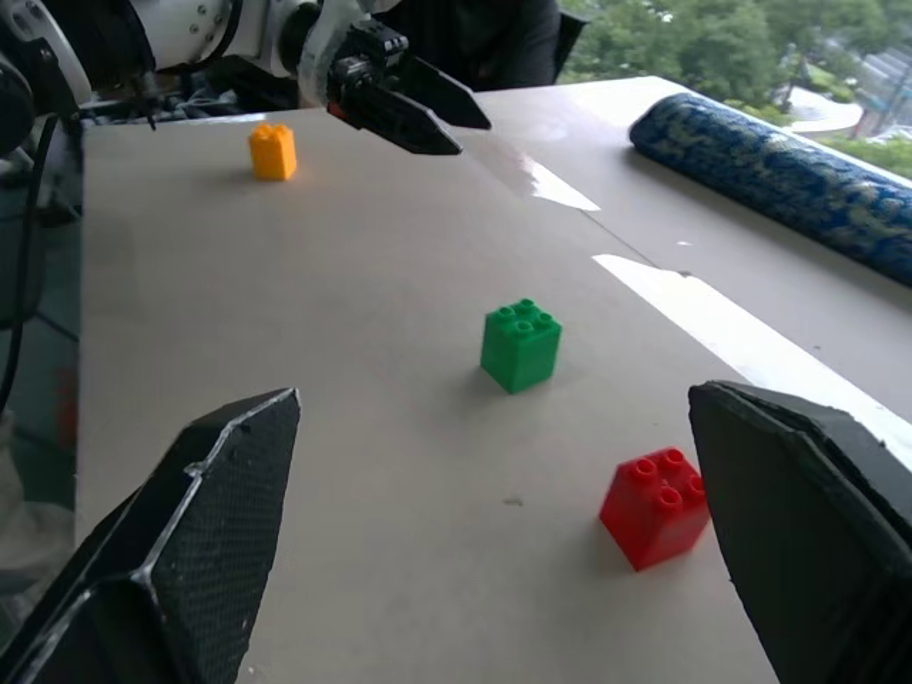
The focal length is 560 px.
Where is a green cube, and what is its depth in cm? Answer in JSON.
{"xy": [520, 331], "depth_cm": 28.0}
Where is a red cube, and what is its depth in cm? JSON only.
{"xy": [653, 513], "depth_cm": 20.9}
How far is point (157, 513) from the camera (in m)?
0.062
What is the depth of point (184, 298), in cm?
35.3
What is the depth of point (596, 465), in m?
0.265
